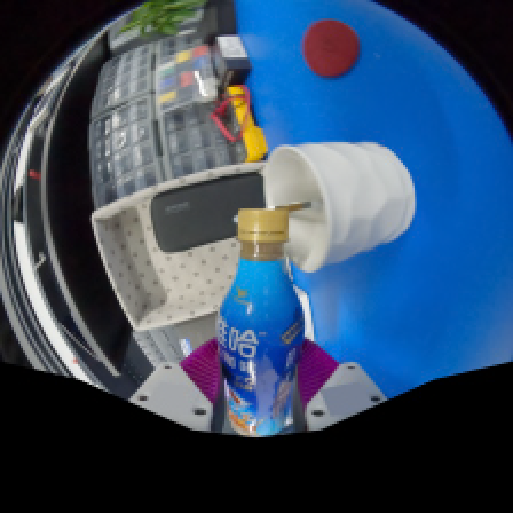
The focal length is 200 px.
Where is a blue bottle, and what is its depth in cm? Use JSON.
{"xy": [259, 321], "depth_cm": 9.0}
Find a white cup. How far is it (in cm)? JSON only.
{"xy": [351, 193], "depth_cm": 8.7}
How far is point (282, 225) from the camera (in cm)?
9.5
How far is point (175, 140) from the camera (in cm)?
36.2
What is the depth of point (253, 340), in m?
0.090
